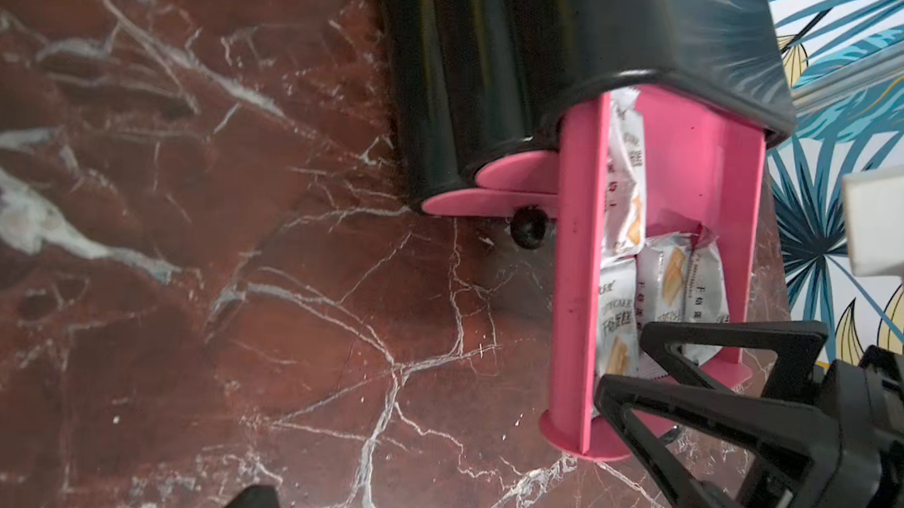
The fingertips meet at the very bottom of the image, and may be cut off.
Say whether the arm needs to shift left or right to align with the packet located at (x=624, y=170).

Right.

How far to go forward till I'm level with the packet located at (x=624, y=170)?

12.6 centimeters.

